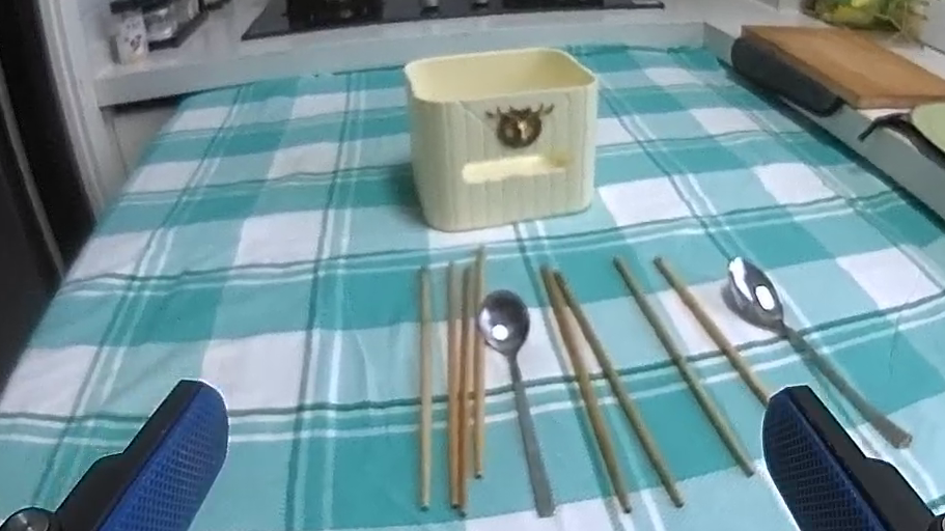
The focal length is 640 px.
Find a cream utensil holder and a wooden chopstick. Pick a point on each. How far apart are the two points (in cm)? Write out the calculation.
Cream utensil holder: at (499, 122), depth ≈ 52.8 cm
Wooden chopstick: at (695, 384), depth ≈ 39.2 cm
Difference across the image ≈ 22.4 cm
Depth difference = 52.8 - 39.2 = 13.6 cm
Straight-line distance = sqrt(difference across the image^2 + depth difference^2) = sqrt(22.4^2 + 13.6^2) = 26.2 cm
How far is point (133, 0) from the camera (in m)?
0.902
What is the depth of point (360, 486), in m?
0.335
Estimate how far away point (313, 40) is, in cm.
96.2
